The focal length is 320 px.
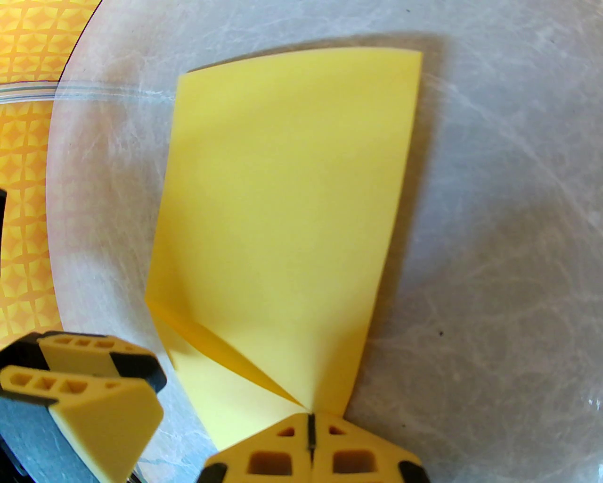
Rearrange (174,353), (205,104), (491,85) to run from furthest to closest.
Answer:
1. (174,353)
2. (205,104)
3. (491,85)

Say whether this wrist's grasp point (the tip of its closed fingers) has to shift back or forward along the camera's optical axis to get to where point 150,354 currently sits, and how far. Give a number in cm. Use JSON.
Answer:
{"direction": "forward", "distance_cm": 2.6}

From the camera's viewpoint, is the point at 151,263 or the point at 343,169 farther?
the point at 151,263

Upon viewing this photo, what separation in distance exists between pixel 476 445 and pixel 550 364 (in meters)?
0.029

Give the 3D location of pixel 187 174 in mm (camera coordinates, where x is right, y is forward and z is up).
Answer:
(-43, 106, 31)

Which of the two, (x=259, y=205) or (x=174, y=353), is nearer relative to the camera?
(x=259, y=205)

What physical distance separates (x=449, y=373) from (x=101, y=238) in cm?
22.2

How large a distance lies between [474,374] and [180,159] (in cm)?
11.7

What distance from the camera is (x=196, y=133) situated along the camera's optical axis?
10.0cm

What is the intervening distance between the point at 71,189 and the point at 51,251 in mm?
261

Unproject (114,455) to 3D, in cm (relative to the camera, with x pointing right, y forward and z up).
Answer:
(-5.9, 6.7, -6.0)

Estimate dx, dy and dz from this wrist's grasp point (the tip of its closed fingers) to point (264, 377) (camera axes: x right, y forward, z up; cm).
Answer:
(-1.6, 0.7, 1.1)

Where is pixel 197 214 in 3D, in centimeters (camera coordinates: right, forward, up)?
(-3.8, 10.4, 1.6)

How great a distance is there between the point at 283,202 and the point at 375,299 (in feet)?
0.112

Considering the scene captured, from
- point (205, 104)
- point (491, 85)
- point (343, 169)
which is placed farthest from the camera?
point (205, 104)

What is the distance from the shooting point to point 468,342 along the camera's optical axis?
0.061m

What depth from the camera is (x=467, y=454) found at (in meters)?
0.063

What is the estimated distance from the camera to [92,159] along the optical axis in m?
0.192

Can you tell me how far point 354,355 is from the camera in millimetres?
78

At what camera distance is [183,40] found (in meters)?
0.106

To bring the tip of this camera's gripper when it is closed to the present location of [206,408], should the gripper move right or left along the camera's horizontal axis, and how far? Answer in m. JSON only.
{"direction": "left", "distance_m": 0.047}

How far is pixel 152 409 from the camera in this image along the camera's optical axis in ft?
0.286

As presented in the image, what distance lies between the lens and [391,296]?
0.071 metres

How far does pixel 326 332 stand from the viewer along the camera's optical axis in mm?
81

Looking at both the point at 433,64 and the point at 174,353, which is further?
the point at 174,353

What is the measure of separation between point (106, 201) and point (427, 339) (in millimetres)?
202

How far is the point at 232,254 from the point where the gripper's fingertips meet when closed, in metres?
0.057
